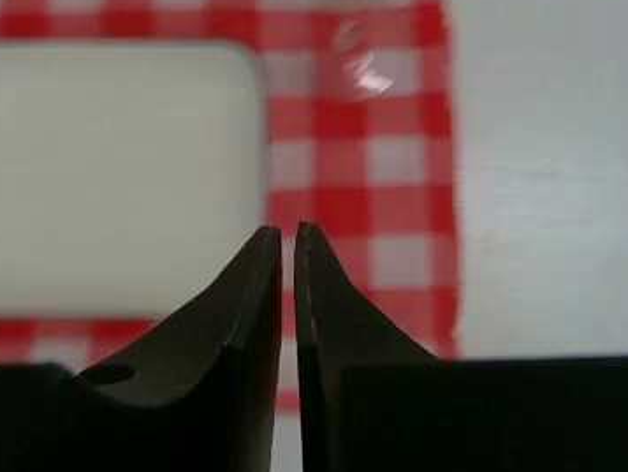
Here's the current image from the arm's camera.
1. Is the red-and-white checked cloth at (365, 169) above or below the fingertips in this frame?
Above
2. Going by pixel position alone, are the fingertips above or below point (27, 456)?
Above
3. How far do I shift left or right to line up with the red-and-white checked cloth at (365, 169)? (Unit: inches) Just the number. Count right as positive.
1.4
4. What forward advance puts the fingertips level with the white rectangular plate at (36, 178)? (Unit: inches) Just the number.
6.5
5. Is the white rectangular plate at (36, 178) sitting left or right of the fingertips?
left
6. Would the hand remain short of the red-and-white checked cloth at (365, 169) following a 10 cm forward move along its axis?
Yes
